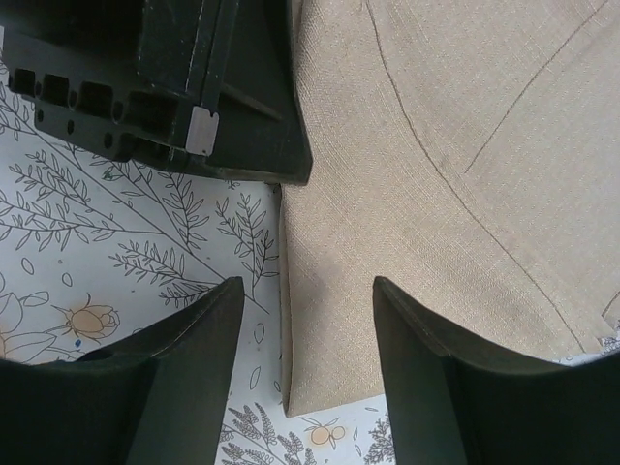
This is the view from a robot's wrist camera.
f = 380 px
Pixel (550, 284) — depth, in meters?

about 0.247 meters

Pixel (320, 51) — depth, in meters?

about 0.176 meters

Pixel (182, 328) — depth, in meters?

about 0.091 meters

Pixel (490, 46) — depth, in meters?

about 0.204 meters

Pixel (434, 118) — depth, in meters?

about 0.202 meters

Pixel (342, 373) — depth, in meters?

about 0.201 meters

